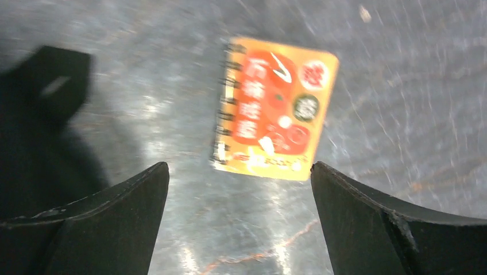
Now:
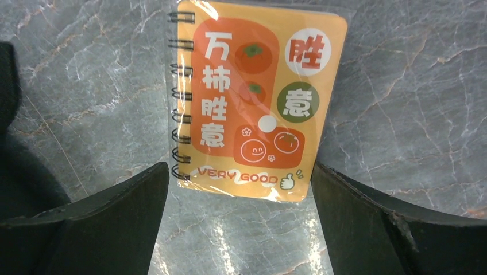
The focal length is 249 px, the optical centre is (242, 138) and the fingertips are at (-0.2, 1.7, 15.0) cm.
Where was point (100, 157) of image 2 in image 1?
[146, 147]
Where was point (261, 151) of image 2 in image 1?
[280, 142]
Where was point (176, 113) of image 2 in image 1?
[221, 113]
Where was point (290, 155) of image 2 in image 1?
[299, 145]
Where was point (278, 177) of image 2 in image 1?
[290, 161]
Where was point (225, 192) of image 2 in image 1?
[251, 173]
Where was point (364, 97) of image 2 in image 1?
[346, 105]
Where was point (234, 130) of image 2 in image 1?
[262, 126]
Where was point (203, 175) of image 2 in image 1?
[237, 160]
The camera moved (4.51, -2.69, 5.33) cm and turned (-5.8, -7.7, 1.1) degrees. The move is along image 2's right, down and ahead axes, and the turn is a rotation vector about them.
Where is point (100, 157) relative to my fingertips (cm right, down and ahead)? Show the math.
In image 1: (146, 147)
Lens distortion: small
With the camera's turn undone = (146, 147) rotated by (5.8, 7.7, -1.1) degrees = (183, 123)
Parallax in x = 183 - 100 = 83 px
Pixels from centre = 183 - 242 = -59 px
Depth = (focal length * move right - pixels from centre * move ahead) / parallax = (249 * 4.51 - (-59) * 5.33) / 83 = (1122.99 - (-314.47)) / 83 = 1437.46 / 83 = 17.3 cm
Right of the camera = (x - centre x) * depth / focal length = (100 - 242) * 17.3 / 249 = -9.9 cm
Down from the camera = (y - centre y) * depth / focal length = (157 - 138) * 17.3 / 249 = 1.3 cm
Offset = (right, down, depth) - fingertips = (-9.9, 1.3, 17.3) - (-0.2, 1.7, 15.0) = (-9.7, -0.4, 2.3) cm
If I closed now, would that point be between the fingertips? no
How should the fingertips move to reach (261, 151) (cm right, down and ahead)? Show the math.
In image 1: (280, 142)
Lens distortion: small
With the camera's turn undone = (280, 142) rotated by (5.8, 7.7, -1.1) degrees = (315, 115)
Parallax in x = 315 - 261 = 54 px
Pixels from centre = 315 - 242 = 73 px
Depth = (focal length * move right - pixels from centre * move ahead) / parallax = (249 * 4.51 - 73 * 5.33) / 54 = (1122.99 - 389.09) / 54 = 733.9 / 54 = 13.6 cm
Right of the camera = (x - centre x) * depth / focal length = (261 - 242) * 13.6 / 249 = 1.0 cm
Down from the camera = (y - centre y) * depth / focal length = (151 - 138) * 13.6 / 249 = 0.7 cm
Offset = (right, down, depth) - fingertips = (1.0, 0.7, 13.6) - (-0.2, 1.7, 15.0) = (1.2, -1.0, -1.4) cm
If I closed now, would that point be between the fingertips? maybe
